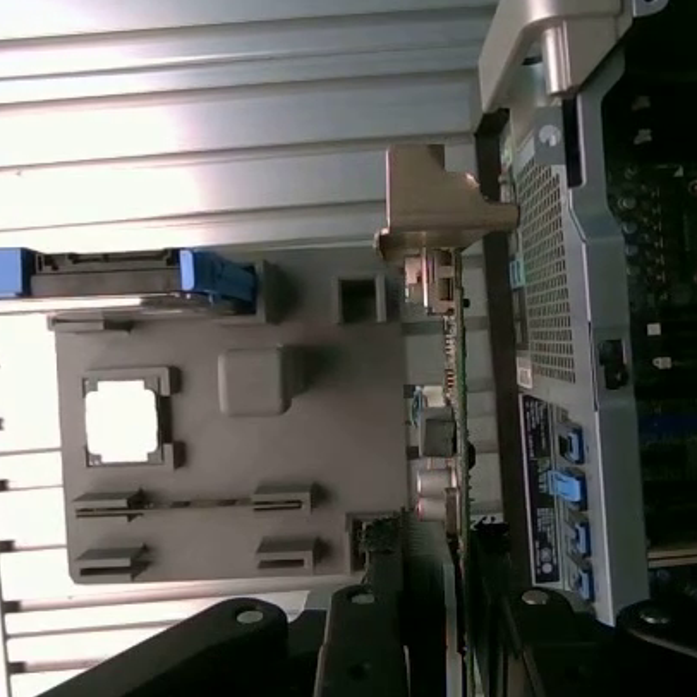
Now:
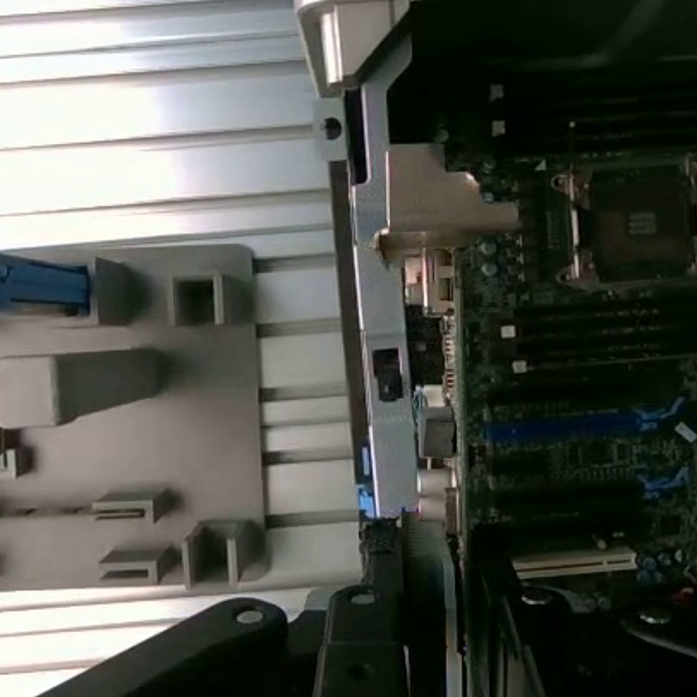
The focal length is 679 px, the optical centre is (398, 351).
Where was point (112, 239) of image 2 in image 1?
[260, 241]
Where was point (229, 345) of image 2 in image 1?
[375, 343]
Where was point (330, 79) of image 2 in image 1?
[551, 89]
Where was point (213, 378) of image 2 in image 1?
[361, 375]
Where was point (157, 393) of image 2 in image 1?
[305, 390]
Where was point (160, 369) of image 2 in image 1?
[307, 367]
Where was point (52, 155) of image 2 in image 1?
[205, 160]
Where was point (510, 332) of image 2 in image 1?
[656, 330]
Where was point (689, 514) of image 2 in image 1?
out of view
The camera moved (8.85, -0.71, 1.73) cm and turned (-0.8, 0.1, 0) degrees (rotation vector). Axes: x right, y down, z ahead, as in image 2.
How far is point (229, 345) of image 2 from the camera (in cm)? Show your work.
Match in image 1: (375, 343)
Lens distortion: small
With the camera's turn undone = (375, 343) rotated by (0.8, -0.1, 0) degrees = (374, 334)
Disparity in x = 374 - 229 = 145 px
Pixels from centre = 374 - 398 = -24 px
Depth = (focal length * move right - pixels from centre * move ahead) / disparity = (679 * 8.85 - (-24) * 1.73) / 145 = (6009.15 - (-41.52)) / 145 = 6050.67 / 145 = 41.7 cm
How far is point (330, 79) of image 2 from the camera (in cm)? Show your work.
Match in image 1: (551, 89)
Lens distortion: small
With the camera's turn undone = (551, 89) rotated by (0.8, -0.1, 0) degrees = (551, 78)
Disparity in x = 551 - 330 = 221 px
Pixels from centre = 551 - 398 = 153 px
Depth = (focal length * move right - pixels from centre * move ahead) / disparity = (679 * 8.85 - 153 * 1.73) / 221 = (6009.15 - 264.69) / 221 = 5744.46 / 221 = 26.0 cm
